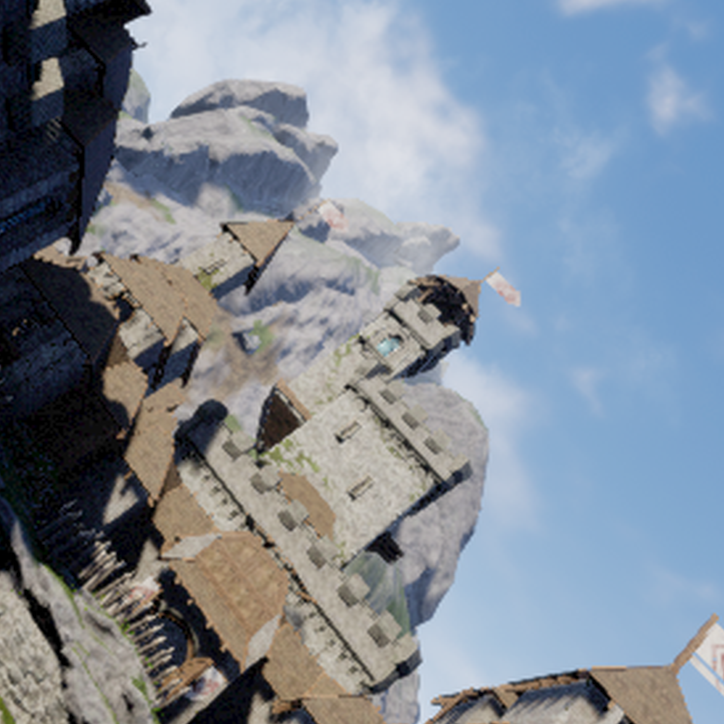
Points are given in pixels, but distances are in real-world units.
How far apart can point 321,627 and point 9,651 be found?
30383mm

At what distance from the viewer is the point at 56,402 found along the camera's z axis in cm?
4010

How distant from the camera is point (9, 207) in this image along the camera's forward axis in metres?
28.6

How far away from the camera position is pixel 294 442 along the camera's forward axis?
225ft

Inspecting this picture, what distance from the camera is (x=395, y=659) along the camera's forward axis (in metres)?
58.9

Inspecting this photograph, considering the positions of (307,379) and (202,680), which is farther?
(307,379)

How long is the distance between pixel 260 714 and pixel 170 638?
528 inches

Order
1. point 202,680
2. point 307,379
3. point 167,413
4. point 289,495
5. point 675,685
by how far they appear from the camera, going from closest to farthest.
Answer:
point 202,680 < point 675,685 < point 289,495 < point 167,413 < point 307,379

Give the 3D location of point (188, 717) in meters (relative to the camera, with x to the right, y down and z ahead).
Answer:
(-8.19, 15.79, 39.79)

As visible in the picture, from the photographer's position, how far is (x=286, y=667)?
4556 cm

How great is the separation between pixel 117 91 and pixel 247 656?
26635 mm

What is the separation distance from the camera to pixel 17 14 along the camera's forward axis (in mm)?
20990

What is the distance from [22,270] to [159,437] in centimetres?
1211

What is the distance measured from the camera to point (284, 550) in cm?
5941

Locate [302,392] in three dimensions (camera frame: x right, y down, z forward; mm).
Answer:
(-5632, 2315, 73667)

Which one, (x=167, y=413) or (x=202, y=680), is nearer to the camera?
(x=202, y=680)

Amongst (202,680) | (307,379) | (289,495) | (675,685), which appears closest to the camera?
(202,680)

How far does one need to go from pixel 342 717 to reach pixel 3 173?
2948 centimetres

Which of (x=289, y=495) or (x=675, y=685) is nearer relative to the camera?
(x=675, y=685)

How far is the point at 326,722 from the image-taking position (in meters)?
41.7

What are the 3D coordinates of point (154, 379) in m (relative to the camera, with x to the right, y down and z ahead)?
(-12.57, 0.98, 49.65)

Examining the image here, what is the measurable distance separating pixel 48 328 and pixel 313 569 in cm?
2821

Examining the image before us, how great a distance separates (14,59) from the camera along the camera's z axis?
71.8 feet
